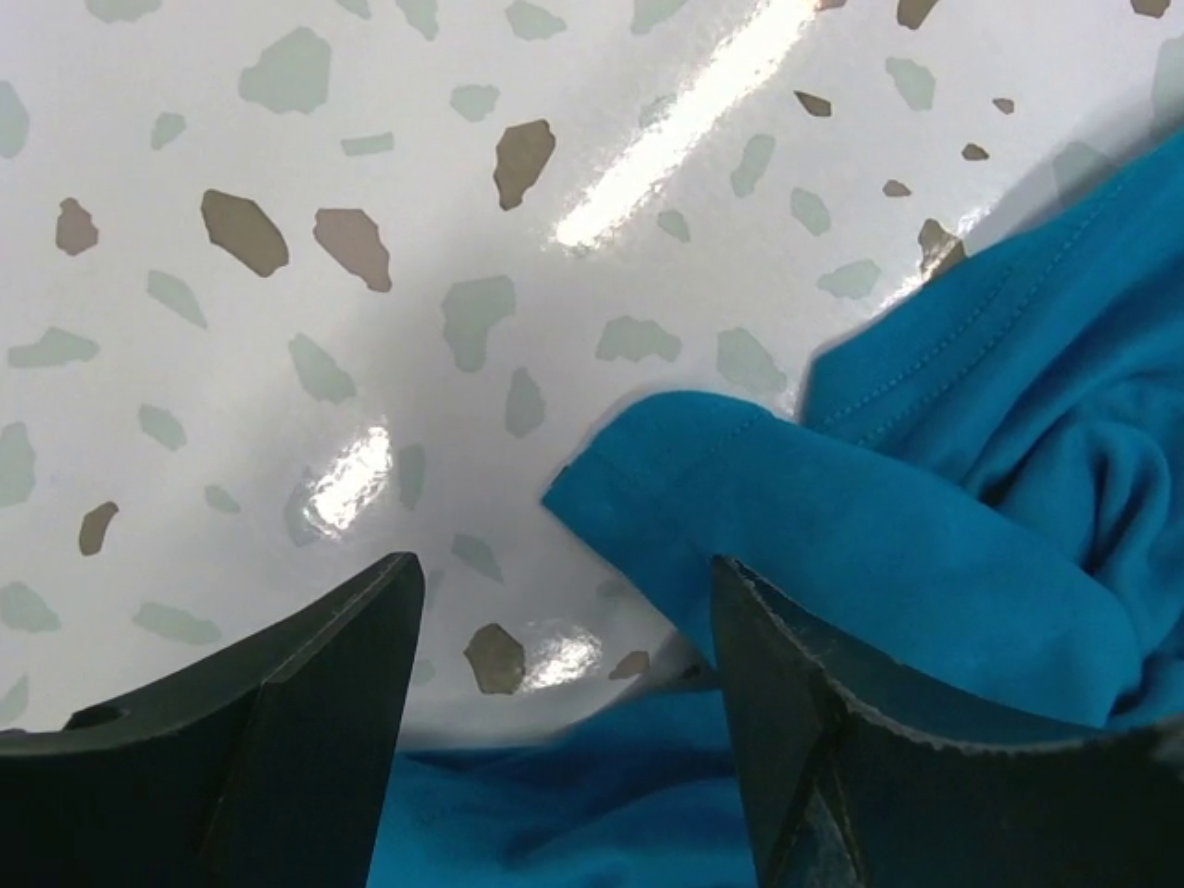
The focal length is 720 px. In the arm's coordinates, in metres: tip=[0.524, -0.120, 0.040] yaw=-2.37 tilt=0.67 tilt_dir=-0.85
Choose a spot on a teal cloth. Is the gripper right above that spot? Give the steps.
Teal cloth: pixel (968, 504)
Spot straight below the gripper: (564, 535)
Error right in the picture ≈ 0.079 m
Error up in the picture ≈ 0.015 m
Picture right, in the arm's axes = (cos(yaw), sin(yaw)) = (cos(-2.37), sin(-2.37)) = (-0.717, -0.697)
Picture up, in the arm's axes = (-sin(yaw), cos(yaw)) = (0.697, -0.717)
Move = error right · picture right + error up · picture up = 0.079 · (-0.717, -0.697) + 0.015 · (0.697, -0.717) = (-0.046, -0.066) m
Target = tip + move = (0.524, -0.120) + (-0.046, -0.066) = (0.478, -0.186) m
Length of the move = √((-0.046)² + (-0.066)²) = 0.080 m
Lined up (within 0.02 m)? 0.080 ≥ 0.02, so no
